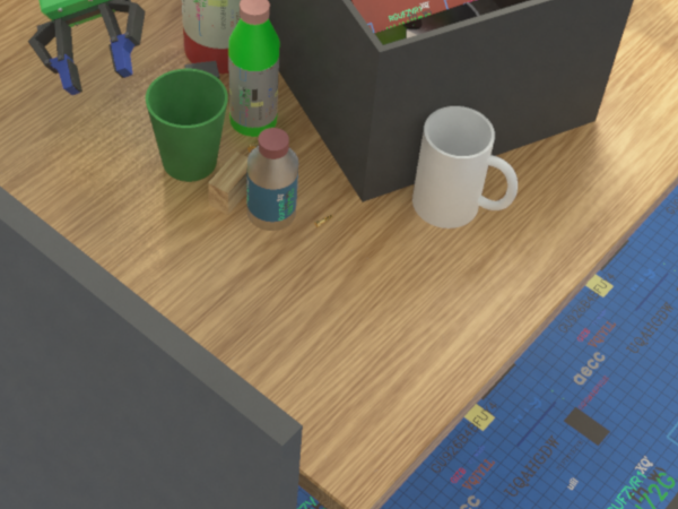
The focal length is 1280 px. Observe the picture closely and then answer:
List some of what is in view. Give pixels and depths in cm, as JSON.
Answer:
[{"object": "cup", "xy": [188, 106], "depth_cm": 136.1}, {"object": "bottle", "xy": [272, 181], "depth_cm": 126.8}, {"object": "mug", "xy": [457, 178], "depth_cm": 128.3}]

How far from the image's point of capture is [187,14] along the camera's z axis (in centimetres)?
141.7

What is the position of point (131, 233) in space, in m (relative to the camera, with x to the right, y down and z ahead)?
(-0.213, -0.022, 1.318)

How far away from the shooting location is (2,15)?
150.1cm

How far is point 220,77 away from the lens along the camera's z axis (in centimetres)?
146.1

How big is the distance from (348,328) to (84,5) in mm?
433

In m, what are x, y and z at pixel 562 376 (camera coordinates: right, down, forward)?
(0.381, 0.207, 2.190)

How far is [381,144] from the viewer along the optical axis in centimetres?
129.8

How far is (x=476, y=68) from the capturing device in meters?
1.274

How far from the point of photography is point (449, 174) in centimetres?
128.0

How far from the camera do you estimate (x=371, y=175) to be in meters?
1.332

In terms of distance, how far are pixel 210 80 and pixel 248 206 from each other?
13.6 cm

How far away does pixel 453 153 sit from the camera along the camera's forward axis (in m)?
1.354
